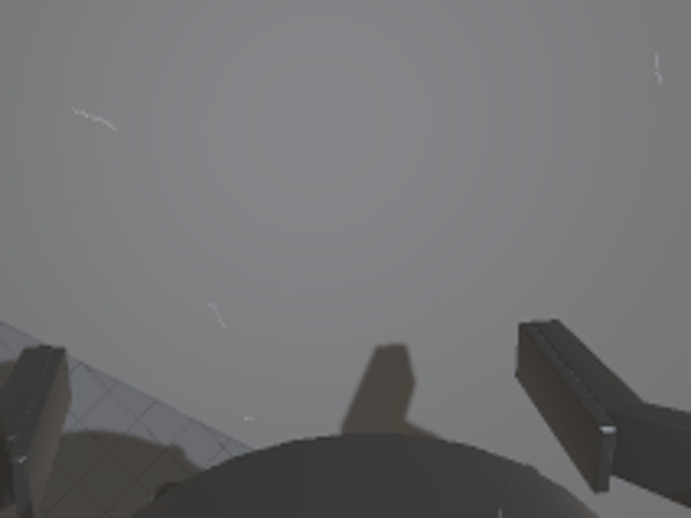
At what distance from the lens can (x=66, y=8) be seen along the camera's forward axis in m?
0.169

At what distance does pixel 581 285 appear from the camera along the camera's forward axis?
0.208 m

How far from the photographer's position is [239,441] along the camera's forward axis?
0.602ft

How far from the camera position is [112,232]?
0.173 meters

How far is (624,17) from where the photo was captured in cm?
21.2
